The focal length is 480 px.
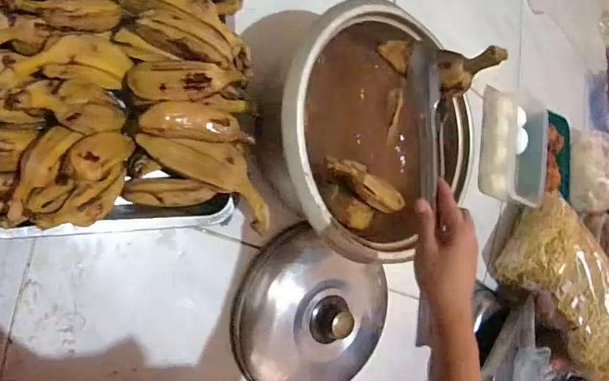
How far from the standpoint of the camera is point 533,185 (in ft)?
2.991

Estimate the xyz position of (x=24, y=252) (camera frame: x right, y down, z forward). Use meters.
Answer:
(-0.293, 0.063, 0.438)

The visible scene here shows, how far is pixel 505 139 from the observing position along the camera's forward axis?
831mm

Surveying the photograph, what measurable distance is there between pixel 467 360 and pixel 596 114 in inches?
46.24

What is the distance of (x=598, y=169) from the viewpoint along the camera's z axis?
1.039 meters

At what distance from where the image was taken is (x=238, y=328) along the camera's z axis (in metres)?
0.593

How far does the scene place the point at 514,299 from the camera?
0.902m

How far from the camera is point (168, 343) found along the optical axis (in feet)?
1.743

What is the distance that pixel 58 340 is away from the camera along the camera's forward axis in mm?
461

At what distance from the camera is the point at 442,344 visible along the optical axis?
0.352 meters

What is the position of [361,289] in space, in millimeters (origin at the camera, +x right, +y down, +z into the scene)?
(87, 142, 695)

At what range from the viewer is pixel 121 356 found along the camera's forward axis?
49.9cm

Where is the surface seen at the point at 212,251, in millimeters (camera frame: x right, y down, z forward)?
(-111, 74, 569)
